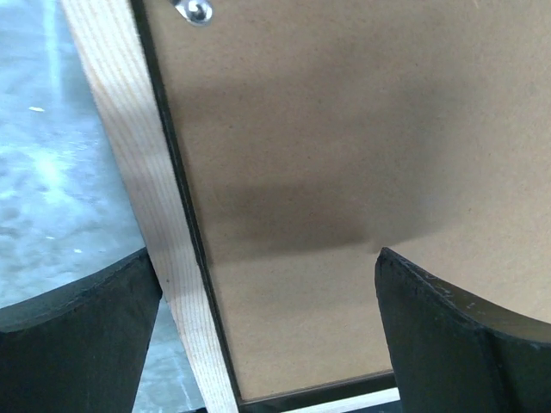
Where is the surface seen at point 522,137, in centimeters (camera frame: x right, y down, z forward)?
(10.3, -2.9, 15.1)

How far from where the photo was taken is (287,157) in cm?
14.0

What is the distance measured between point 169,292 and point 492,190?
0.482 ft

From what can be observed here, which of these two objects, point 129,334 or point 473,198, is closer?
point 129,334

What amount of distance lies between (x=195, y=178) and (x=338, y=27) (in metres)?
0.071

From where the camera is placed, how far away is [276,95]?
0.126 m

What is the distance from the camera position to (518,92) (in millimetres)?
139

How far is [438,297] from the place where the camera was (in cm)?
9.1

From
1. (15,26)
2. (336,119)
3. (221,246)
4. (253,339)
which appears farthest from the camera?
(253,339)

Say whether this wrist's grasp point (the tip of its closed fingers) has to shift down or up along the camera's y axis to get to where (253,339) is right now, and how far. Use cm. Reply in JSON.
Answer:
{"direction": "down", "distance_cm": 5.1}

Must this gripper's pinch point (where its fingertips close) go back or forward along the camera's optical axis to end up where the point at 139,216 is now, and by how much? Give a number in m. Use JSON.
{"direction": "back", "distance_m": 0.019}

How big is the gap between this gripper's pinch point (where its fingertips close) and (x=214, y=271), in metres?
0.030

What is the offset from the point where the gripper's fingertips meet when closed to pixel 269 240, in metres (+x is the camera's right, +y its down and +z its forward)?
(-0.001, -0.004, 0.010)

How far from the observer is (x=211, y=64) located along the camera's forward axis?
11.7 centimetres

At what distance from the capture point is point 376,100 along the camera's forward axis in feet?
0.434

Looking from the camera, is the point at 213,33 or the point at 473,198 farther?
the point at 473,198

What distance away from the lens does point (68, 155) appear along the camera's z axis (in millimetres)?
126

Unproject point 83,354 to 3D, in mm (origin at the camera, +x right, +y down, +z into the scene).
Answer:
(-45, 35, 88)

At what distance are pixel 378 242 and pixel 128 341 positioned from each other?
111 millimetres

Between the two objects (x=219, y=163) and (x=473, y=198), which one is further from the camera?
(x=473, y=198)

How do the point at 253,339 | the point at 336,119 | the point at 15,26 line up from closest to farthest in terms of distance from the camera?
the point at 15,26, the point at 336,119, the point at 253,339

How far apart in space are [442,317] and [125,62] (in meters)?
0.107

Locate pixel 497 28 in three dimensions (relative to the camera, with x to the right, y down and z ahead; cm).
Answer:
(7.6, -6.1, 12.4)

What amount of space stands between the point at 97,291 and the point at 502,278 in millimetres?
197

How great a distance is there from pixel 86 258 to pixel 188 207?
0.156 ft

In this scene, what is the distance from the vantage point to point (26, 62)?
109 millimetres

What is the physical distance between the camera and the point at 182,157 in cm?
13.3
